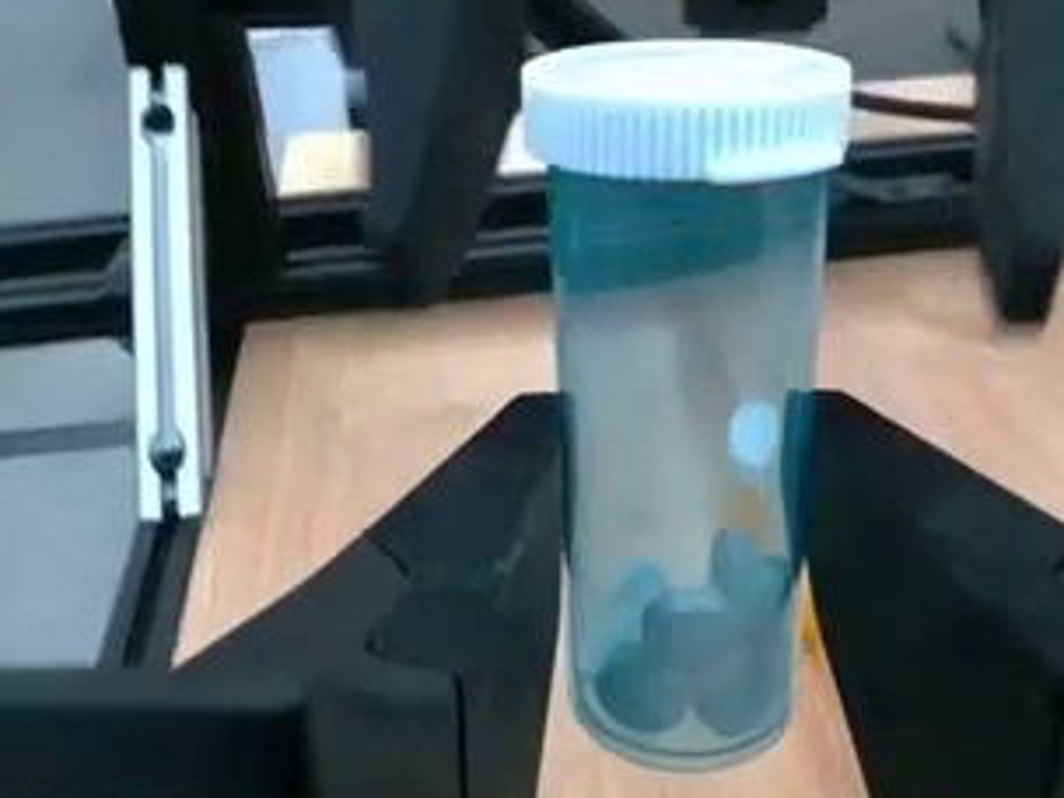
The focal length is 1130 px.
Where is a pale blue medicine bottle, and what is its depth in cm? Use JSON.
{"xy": [687, 411], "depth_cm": 8.9}
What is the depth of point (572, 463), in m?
0.10
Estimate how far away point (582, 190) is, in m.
0.09
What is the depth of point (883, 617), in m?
0.08
